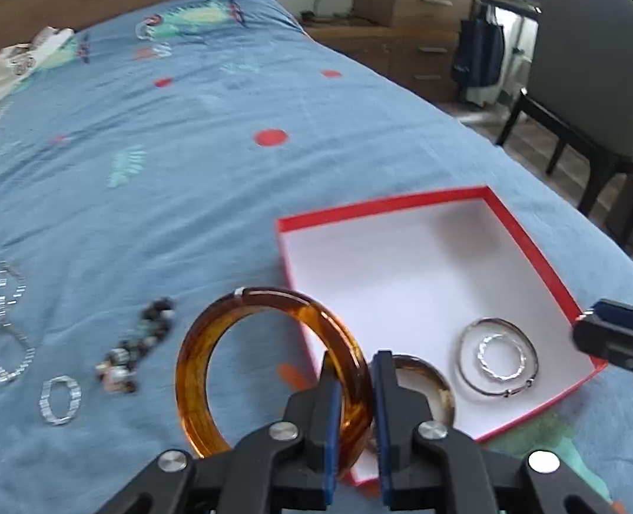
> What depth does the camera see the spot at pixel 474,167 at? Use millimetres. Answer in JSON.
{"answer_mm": 413}
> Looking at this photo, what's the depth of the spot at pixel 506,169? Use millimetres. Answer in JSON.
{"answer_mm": 425}
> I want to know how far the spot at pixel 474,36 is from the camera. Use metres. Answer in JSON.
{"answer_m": 1.261}
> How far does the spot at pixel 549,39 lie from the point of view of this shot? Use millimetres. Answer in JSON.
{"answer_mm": 712}
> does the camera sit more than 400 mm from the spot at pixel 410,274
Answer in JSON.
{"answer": false}
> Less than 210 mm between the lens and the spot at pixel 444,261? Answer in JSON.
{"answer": false}
